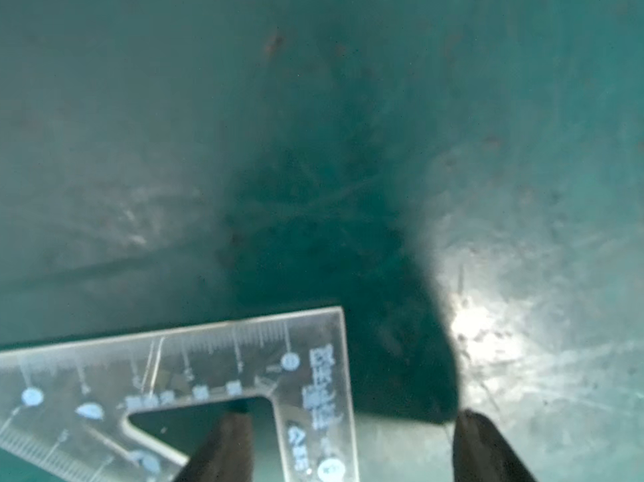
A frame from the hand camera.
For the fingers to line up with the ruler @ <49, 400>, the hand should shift 6.2 cm left.
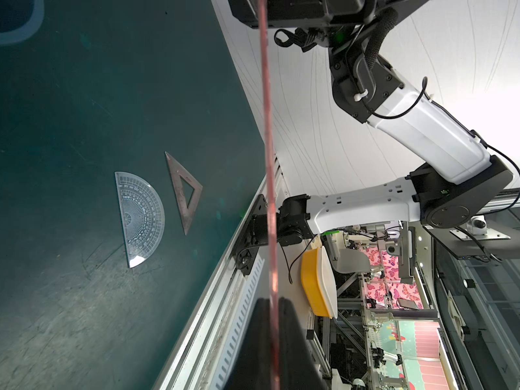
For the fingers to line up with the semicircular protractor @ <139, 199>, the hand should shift 17.1 cm left.
